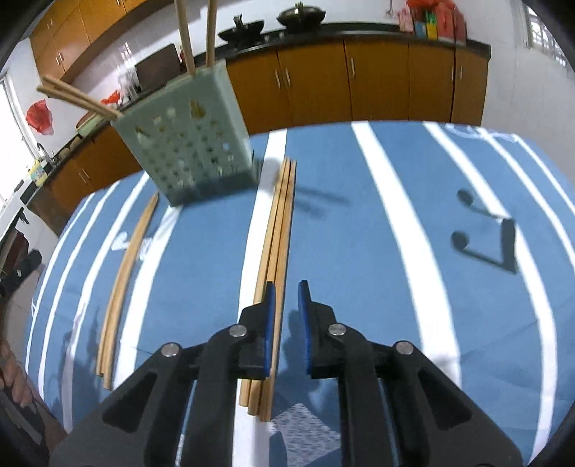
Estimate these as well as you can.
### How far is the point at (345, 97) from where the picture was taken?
Close to 113.2 cm.

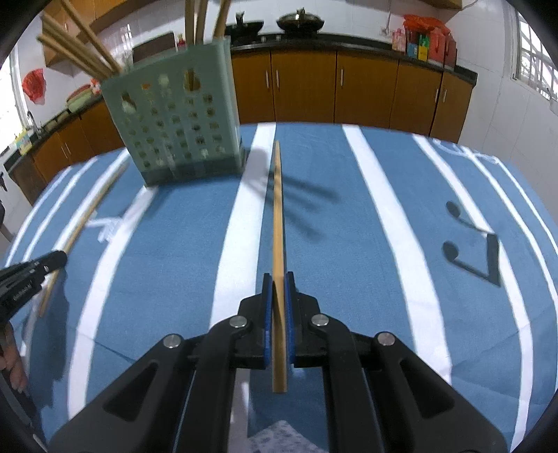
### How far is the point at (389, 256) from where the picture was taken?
Close to 15.0 cm.

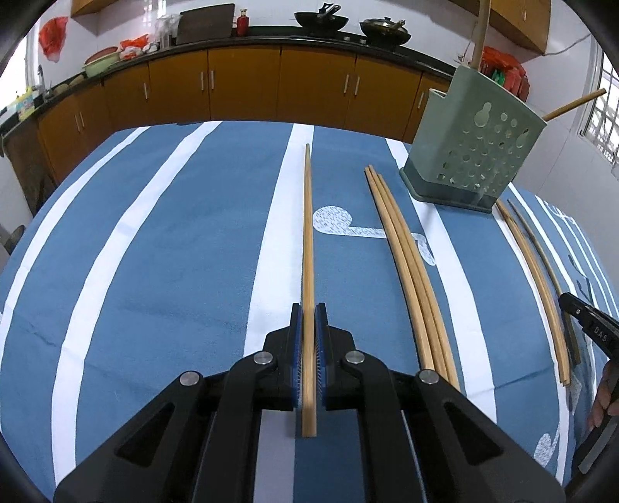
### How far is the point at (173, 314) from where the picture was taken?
Close to 12.1 cm.

